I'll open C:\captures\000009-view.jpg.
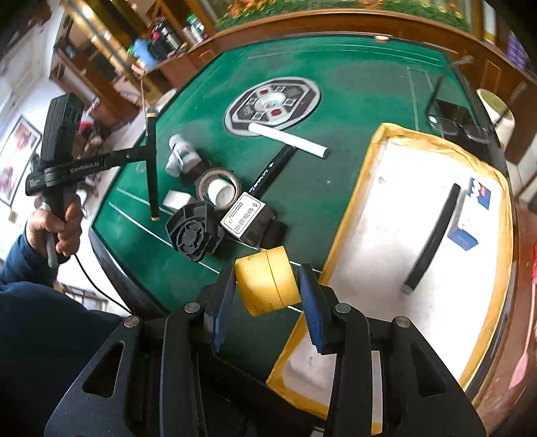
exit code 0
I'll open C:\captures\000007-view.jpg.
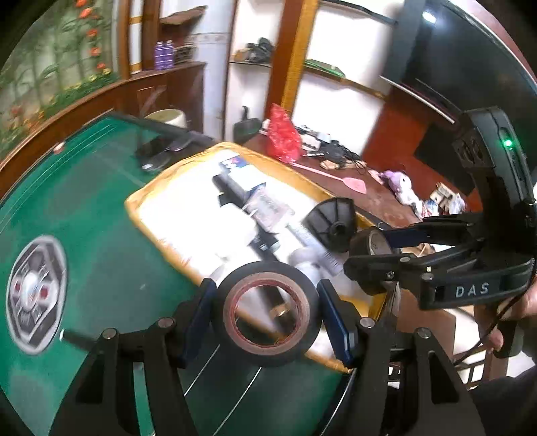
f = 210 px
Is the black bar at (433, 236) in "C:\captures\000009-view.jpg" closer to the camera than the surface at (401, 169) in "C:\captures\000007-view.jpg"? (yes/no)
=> yes
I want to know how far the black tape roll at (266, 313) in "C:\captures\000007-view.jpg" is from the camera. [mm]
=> 188 mm
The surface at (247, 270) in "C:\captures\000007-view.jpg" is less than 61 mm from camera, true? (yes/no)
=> no
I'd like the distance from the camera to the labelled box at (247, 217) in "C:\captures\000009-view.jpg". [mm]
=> 222 mm
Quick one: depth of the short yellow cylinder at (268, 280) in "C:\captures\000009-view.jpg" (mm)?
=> 115 mm
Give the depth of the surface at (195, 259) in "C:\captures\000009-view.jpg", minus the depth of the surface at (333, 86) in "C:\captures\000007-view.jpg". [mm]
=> -724 mm
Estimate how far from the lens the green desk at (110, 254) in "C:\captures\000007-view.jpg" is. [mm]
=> 208 mm
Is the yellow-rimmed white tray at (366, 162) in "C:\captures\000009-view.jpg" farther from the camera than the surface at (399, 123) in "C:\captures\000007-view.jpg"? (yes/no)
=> no
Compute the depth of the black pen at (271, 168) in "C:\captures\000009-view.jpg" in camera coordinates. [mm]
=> 263 mm
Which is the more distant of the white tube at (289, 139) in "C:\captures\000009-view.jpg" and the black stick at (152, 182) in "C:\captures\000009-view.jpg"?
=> the white tube
